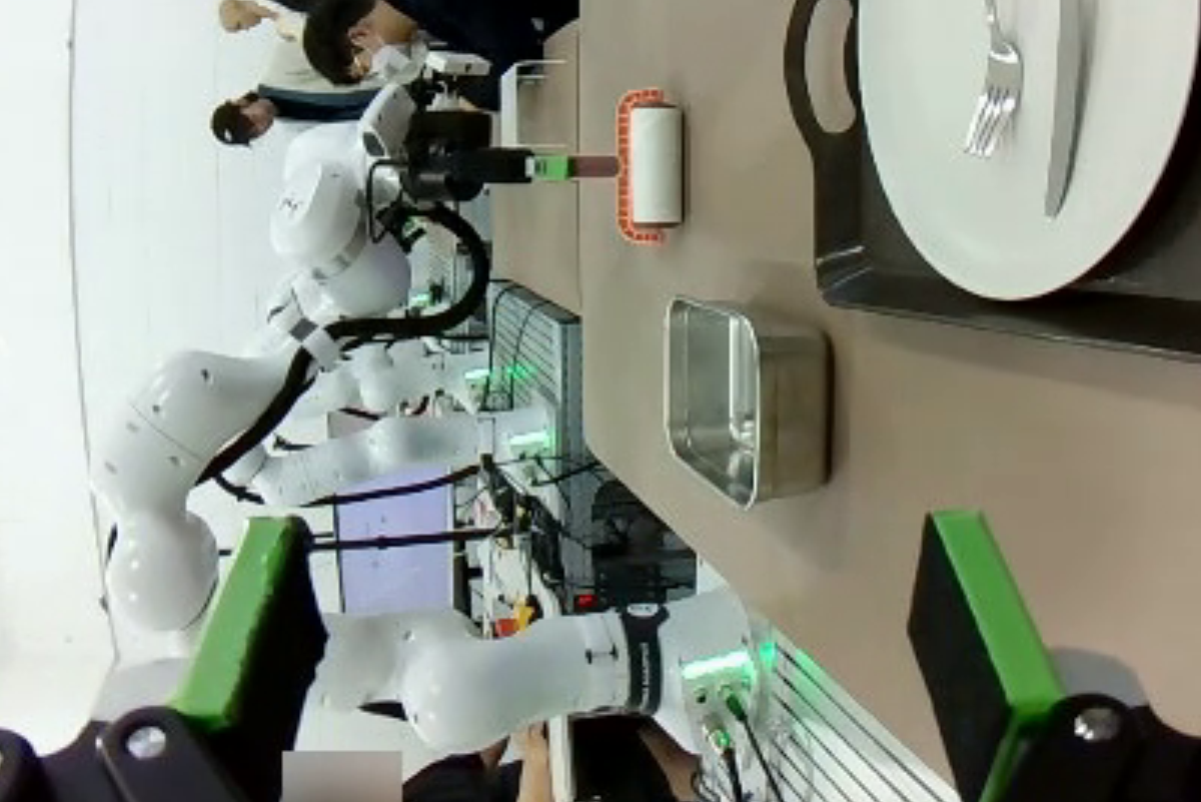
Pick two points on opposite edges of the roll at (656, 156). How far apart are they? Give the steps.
True span: about 10.2 cm
Edges: (656, 106), (656, 223)
Apparent span = 223 - 106 = 117 px
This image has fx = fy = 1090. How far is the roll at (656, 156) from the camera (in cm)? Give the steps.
Depth = focal length * true span / apparent span = 1090 * 10.2 / 117 = 95.0 cm
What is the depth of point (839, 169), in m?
0.635
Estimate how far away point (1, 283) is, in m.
3.869
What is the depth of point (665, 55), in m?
1.008
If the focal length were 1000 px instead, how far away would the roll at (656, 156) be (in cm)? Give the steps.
Depth = focal length * true span / apparent span = 1000 * 10.2 / 117 = 87.2 cm
